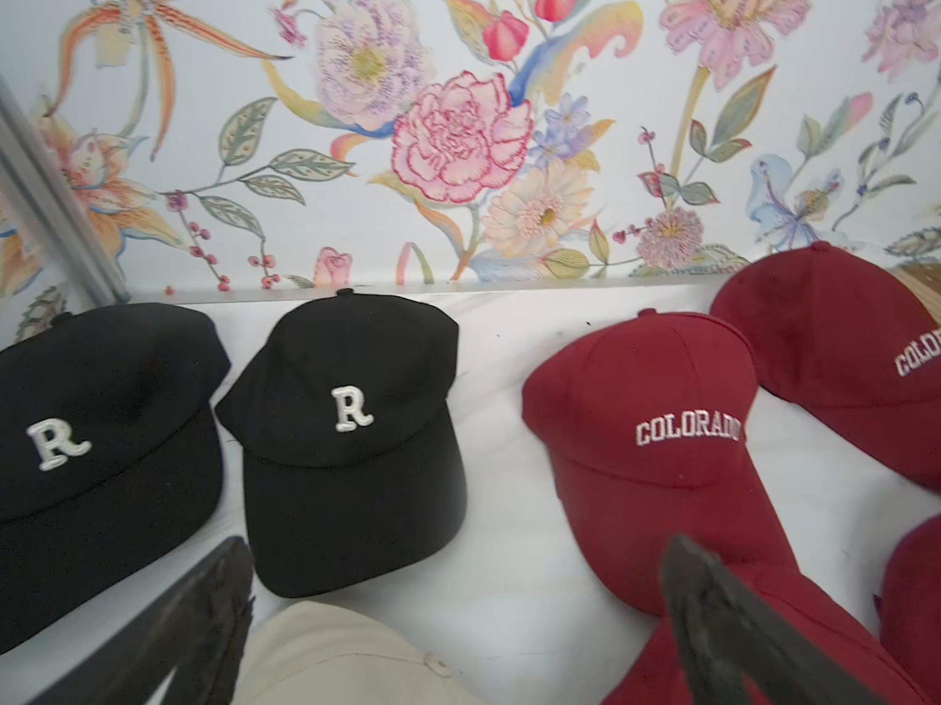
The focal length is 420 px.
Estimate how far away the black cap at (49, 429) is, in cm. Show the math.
Real span ≈ 18.3 cm
Opposite edges: (1, 352), (137, 570)
Span in the image = sqrt((137 - 1)^2 + (570 - 352)^2) = 257 px
Distance from the camera = focal length * real span / span in the image = 420 * 18.3 / 257 = 29.9 cm
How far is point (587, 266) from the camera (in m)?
0.564
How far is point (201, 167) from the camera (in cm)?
45.0
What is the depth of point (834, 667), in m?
0.060
